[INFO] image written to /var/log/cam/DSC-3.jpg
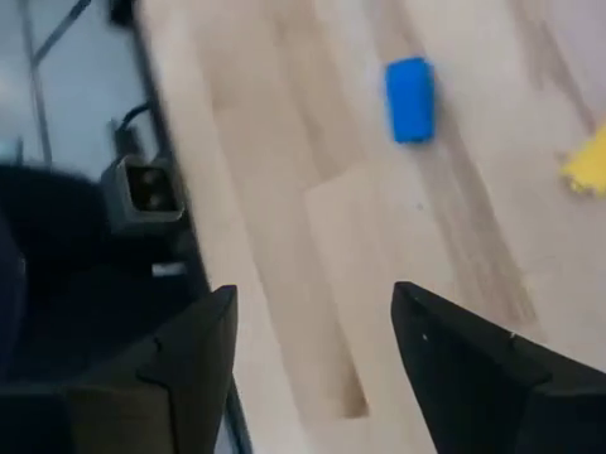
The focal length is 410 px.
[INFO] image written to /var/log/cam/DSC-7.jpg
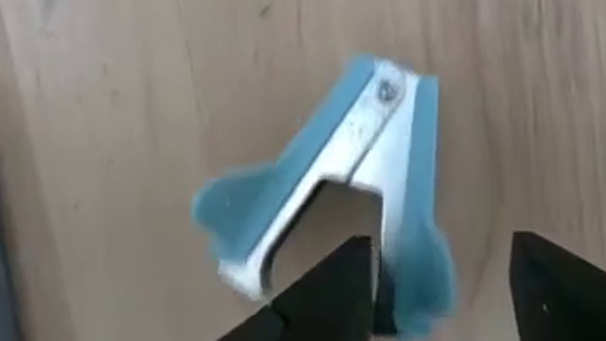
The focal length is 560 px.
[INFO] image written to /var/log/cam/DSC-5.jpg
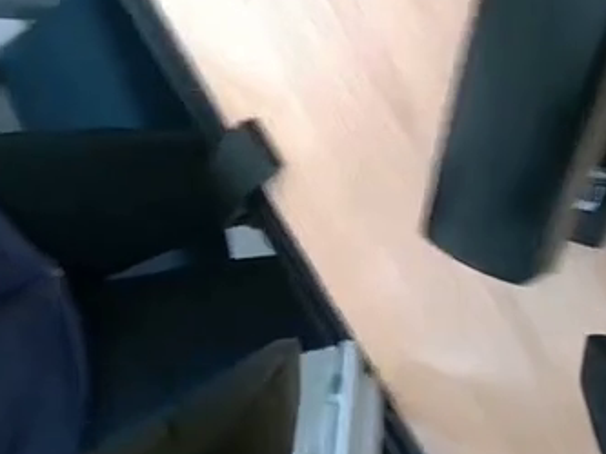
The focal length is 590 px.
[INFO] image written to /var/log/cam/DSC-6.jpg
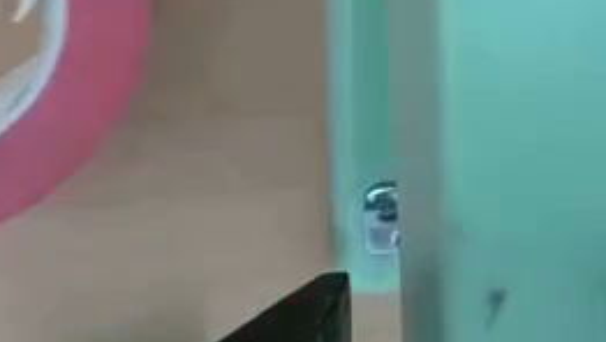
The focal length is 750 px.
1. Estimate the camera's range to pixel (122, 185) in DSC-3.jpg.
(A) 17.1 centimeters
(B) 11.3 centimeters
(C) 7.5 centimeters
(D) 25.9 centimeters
D
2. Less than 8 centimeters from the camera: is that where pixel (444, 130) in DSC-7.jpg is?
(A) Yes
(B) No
B
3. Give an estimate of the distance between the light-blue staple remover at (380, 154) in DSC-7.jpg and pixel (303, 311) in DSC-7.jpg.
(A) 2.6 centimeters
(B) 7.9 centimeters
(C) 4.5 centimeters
C
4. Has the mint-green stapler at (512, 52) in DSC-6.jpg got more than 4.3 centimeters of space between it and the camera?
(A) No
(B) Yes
B
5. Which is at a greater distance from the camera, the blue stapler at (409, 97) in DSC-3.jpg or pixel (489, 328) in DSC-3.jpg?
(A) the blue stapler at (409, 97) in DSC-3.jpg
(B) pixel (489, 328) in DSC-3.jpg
A
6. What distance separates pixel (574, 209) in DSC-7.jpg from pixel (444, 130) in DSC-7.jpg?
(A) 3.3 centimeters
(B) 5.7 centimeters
A
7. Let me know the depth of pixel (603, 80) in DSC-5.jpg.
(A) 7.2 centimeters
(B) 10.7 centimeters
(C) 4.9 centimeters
B
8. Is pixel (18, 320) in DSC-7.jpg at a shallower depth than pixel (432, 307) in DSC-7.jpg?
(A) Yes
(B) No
B
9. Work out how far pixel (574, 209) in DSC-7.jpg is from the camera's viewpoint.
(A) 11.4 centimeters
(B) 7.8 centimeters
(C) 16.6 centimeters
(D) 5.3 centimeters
A
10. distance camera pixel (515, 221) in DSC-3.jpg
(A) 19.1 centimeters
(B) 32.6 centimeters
A
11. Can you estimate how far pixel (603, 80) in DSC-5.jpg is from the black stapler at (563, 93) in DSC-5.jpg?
0.8 centimeters
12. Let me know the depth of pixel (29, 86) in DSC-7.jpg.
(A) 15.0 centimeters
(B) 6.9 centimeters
A
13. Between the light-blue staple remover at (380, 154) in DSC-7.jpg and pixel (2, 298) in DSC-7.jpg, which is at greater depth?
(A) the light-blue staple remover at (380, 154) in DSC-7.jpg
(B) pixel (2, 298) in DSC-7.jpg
B
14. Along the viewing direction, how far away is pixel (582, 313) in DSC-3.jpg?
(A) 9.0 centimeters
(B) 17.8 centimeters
B
